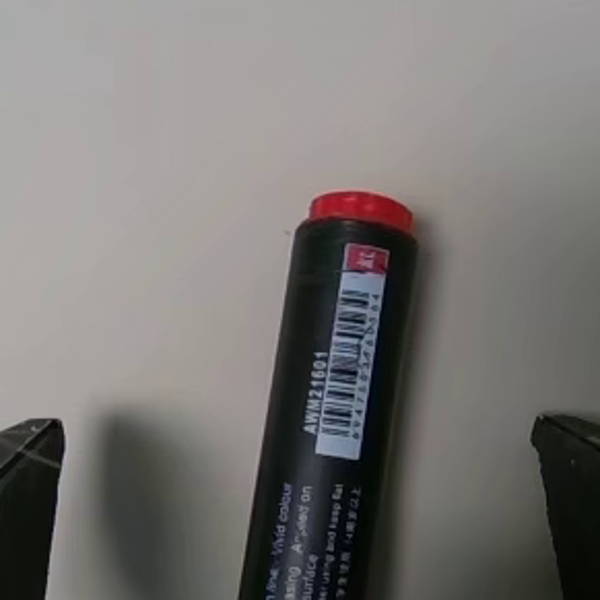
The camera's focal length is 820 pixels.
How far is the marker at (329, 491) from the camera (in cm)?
11.5
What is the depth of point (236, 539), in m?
0.126
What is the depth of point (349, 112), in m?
0.131
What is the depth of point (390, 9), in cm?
13.2
